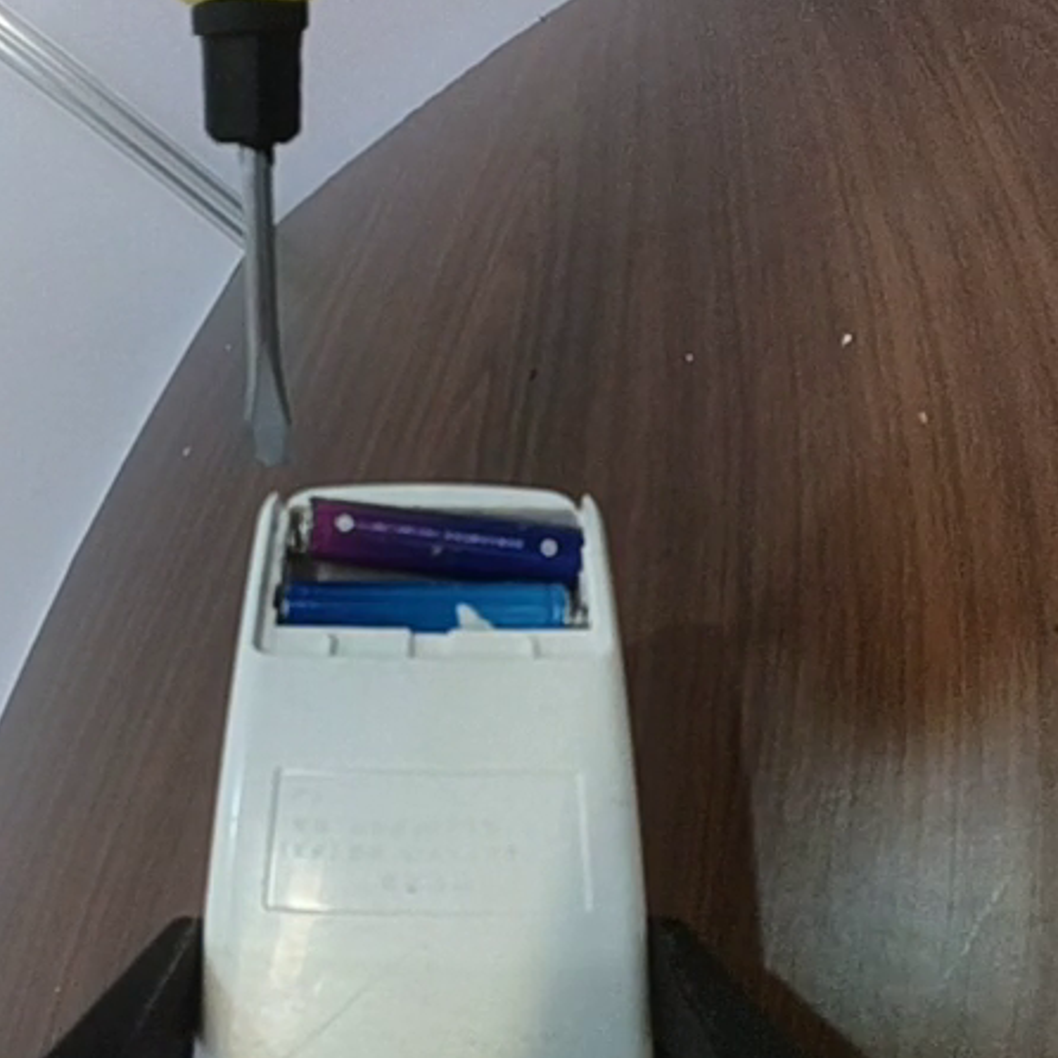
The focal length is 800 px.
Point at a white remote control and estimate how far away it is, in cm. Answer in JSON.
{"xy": [430, 831], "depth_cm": 9.1}
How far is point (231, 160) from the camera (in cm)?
72.7
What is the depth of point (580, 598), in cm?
11.7
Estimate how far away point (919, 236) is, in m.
0.14
